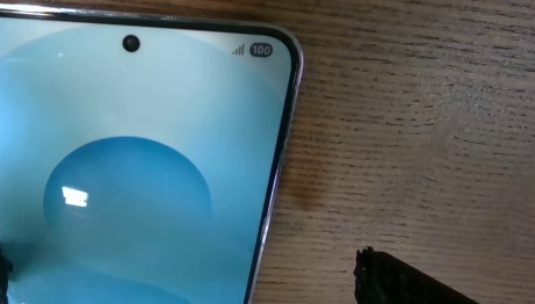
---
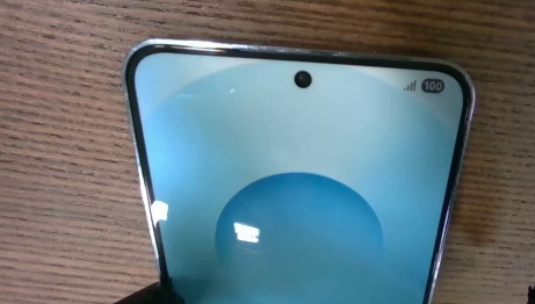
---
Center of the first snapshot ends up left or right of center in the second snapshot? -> right
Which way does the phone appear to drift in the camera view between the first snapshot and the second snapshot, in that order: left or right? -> right
